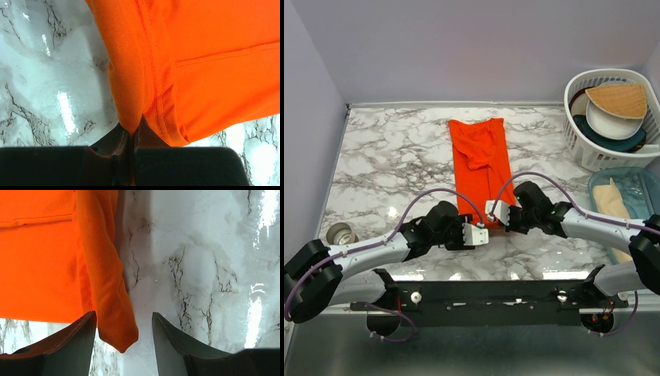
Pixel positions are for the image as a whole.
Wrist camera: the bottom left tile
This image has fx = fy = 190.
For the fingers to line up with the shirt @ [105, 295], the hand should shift 1.1 centimeters left.
